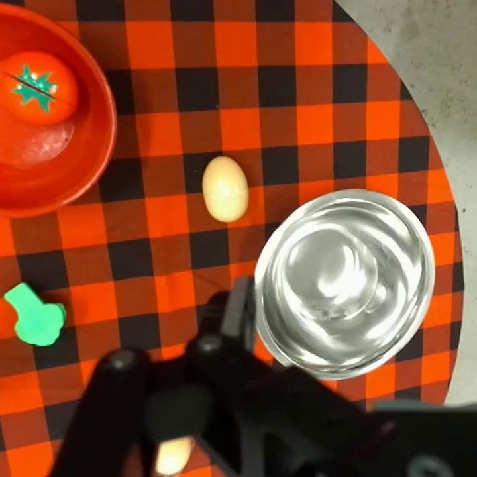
<question>Toward the shiny steel bowl at [346, 270], does the tan toy egg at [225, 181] need to move up or down in the image? Answer in JSON.</question>
<answer>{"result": "down"}</answer>
<question>Taking the tan toy egg as the reference point, is the shiny steel bowl at [346, 270] to the right or to the left in the picture? Answer in JSON.</question>
<answer>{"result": "right"}</answer>
<question>If the gripper fingers can only open to 24 mm, is the tan toy egg narrow enough to fit between them? Answer in JSON.</question>
<answer>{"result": false}</answer>
